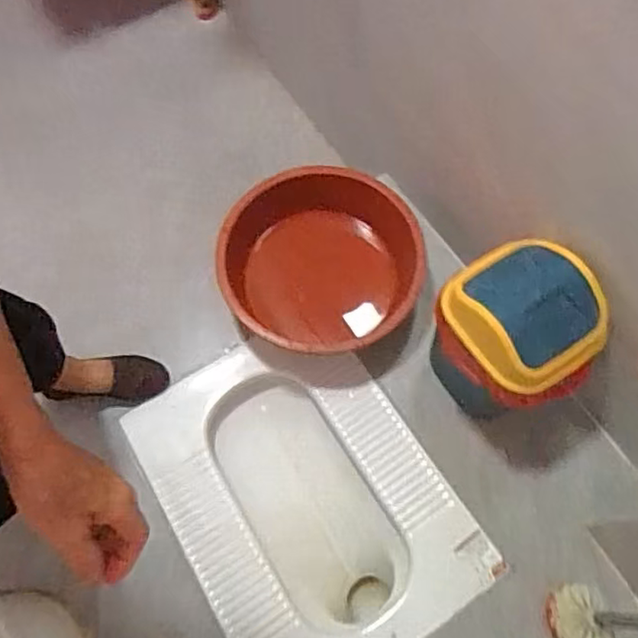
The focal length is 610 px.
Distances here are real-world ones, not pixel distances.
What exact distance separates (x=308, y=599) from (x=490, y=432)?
0.44 meters

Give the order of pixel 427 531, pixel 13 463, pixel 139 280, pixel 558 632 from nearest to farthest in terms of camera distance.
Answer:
1. pixel 13 463
2. pixel 558 632
3. pixel 427 531
4. pixel 139 280

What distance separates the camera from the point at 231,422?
1185 mm

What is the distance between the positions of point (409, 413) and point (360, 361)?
0.426 ft

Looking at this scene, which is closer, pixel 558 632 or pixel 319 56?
pixel 558 632

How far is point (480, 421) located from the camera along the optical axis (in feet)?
3.74

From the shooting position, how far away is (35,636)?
827 mm

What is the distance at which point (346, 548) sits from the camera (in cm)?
115.3

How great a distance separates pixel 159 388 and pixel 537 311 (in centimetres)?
68.6

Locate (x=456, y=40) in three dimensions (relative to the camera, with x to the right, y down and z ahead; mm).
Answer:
(315, -639, 1348)

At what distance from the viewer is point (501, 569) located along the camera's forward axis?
3.435 feet

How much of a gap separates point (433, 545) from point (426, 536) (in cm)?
1.7

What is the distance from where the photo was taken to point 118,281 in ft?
4.68

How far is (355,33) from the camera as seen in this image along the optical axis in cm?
146.9

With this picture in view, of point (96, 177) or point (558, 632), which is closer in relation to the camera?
point (558, 632)

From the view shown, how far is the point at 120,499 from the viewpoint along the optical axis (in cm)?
43.5

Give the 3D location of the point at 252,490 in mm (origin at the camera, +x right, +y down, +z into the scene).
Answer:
(-125, 313, 1180)

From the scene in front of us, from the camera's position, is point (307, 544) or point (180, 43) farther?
point (180, 43)

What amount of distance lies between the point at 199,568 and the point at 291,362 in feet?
1.24

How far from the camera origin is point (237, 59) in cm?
163.9

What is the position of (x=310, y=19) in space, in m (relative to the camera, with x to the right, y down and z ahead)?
(-0.023, -0.768, 1.502)

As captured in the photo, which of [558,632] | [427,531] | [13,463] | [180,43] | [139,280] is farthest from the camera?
[180,43]

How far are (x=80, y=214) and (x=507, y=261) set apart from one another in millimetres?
1051
